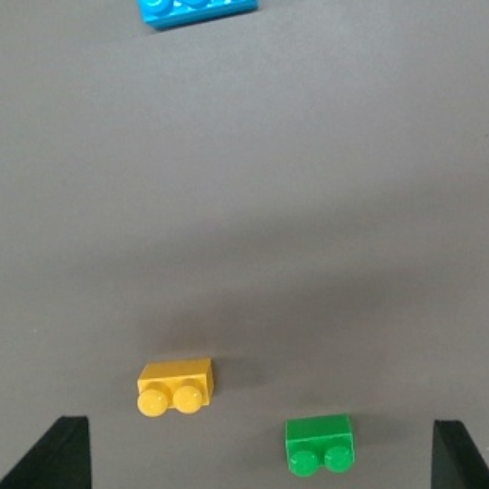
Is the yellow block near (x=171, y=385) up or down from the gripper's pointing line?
down
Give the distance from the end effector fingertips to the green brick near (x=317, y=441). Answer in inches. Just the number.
16.0
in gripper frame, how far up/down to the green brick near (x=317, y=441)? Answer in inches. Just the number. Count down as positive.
7.3
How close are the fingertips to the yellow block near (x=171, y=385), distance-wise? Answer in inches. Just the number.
15.1
